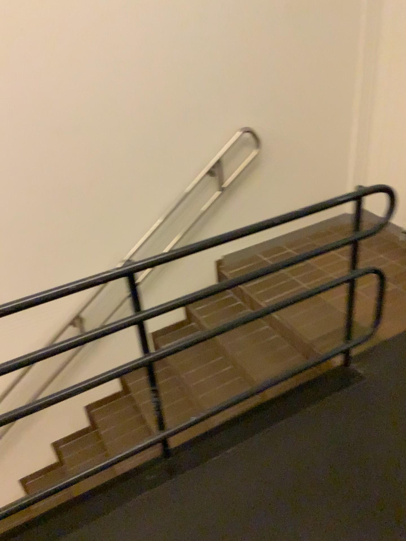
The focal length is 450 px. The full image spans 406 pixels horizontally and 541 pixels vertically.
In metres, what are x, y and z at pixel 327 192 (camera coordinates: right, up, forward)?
(0.91, 0.52, 3.23)

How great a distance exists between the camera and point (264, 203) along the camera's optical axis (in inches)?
119

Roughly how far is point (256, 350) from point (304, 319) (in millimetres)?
332

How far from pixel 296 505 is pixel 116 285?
5.34 feet

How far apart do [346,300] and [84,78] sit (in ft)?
5.62

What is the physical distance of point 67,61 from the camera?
213cm

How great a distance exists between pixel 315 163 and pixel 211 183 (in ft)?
2.66

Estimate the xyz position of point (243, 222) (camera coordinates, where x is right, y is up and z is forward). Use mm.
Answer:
(277, 289, 3020)

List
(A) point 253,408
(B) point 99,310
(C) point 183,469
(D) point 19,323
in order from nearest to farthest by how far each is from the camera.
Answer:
(C) point 183,469, (A) point 253,408, (D) point 19,323, (B) point 99,310

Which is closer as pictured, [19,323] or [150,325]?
[19,323]

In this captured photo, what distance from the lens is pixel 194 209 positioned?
282 centimetres

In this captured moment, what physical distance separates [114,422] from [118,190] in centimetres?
152

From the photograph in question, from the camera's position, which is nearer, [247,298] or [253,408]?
[253,408]

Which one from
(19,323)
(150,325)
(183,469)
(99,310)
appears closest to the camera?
(183,469)

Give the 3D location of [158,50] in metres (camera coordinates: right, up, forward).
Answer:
(-0.22, 1.11, 2.31)

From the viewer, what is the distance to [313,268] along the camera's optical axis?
110 inches

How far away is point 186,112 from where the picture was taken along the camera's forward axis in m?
2.53

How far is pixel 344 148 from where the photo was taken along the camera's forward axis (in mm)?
3174

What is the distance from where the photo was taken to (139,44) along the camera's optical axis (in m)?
2.25

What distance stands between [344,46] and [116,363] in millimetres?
2495

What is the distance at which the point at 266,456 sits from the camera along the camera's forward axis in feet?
5.70

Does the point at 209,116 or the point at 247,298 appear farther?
the point at 247,298

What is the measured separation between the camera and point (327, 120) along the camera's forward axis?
3.01 meters
